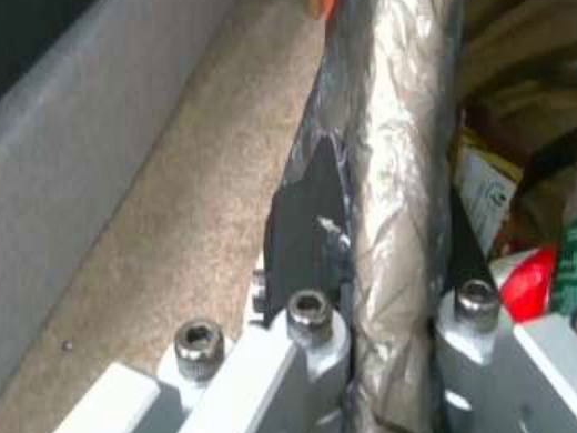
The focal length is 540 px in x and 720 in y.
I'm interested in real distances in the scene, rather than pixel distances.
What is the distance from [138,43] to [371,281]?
1.608ft

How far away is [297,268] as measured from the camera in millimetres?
109

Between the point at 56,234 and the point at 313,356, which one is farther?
the point at 56,234

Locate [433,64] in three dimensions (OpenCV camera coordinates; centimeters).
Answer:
(2.8, -2.2, 10.4)

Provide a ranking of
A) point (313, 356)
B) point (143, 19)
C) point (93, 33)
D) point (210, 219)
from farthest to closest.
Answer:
point (210, 219) > point (143, 19) > point (93, 33) > point (313, 356)

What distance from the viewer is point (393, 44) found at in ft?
0.342

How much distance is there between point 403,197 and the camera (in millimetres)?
97

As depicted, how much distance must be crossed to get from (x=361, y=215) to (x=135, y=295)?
0.499 meters

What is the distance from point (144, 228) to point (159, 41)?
15.4cm

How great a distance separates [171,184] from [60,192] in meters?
0.147

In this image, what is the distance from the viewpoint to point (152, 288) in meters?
0.567

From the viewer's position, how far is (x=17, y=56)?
1.344 feet

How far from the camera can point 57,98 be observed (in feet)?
1.459

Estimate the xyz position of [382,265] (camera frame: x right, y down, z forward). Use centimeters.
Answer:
(1.6, 0.6, 9.5)

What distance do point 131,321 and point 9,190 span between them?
16.7 centimetres

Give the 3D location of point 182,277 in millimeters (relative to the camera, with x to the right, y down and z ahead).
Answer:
(-110, 47, 569)

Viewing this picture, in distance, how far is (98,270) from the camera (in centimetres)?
57.9

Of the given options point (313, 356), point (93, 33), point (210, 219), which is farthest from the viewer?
point (210, 219)

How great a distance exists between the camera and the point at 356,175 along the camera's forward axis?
0.102m

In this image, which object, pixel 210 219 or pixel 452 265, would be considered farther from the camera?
pixel 210 219

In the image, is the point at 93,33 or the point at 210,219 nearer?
the point at 93,33

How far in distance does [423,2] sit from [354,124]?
2.3 centimetres

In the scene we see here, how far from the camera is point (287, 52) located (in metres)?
0.696
